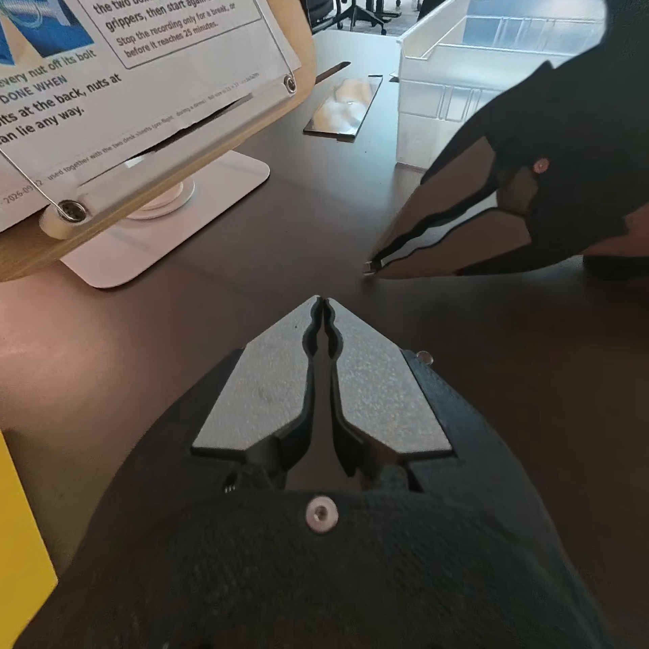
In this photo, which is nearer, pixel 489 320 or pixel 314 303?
pixel 314 303

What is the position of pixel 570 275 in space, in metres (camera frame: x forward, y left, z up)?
(0.215, -0.194, 0.039)

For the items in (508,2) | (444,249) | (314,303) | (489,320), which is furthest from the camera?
(508,2)

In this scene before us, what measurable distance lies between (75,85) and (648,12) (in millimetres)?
269

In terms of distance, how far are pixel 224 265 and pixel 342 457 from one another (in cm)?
21.6

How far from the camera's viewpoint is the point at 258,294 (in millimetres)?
227

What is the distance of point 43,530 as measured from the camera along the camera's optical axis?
15.0 centimetres

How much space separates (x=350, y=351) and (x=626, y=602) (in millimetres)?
170

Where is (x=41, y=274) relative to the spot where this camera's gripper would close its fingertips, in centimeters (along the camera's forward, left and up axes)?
(10.5, 26.7, 3.3)

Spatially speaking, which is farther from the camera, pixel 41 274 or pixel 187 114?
pixel 41 274

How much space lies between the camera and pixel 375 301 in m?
0.216

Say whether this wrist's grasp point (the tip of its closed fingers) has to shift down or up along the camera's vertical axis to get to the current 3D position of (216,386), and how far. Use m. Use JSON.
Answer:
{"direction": "down", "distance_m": 0.033}

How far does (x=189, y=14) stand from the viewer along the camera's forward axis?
186 millimetres

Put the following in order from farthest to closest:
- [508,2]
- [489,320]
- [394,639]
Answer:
[508,2]
[489,320]
[394,639]

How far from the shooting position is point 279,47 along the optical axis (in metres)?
0.229

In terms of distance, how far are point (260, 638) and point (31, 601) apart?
0.535ft

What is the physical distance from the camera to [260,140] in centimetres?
36.7

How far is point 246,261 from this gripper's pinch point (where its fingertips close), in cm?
12.7

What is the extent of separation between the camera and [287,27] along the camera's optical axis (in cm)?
23.6

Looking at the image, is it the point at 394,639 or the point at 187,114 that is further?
the point at 187,114

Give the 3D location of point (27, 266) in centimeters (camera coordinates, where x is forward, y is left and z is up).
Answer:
(15.2, 16.5, 3.2)

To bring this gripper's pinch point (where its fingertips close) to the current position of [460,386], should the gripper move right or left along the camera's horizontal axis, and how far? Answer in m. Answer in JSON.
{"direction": "right", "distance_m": 0.088}

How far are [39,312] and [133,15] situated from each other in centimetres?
22.9

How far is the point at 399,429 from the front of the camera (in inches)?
2.72

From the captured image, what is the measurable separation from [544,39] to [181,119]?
42.0 centimetres

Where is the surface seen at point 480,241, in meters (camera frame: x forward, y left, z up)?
(0.156, -0.089, 0.047)

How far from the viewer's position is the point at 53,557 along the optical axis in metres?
0.143
